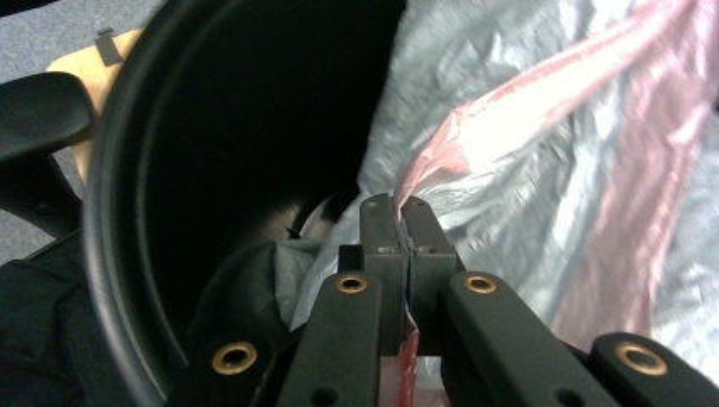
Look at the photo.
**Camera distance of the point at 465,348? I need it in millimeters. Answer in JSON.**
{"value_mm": 63}

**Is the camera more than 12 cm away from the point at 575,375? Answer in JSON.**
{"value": false}

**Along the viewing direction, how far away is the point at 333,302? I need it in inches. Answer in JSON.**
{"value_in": 2.6}

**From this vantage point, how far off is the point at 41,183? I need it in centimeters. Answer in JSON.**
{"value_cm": 45.9}

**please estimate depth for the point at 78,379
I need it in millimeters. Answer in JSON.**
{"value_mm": 340}

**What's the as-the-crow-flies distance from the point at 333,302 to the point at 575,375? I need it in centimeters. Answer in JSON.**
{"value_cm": 3.8}

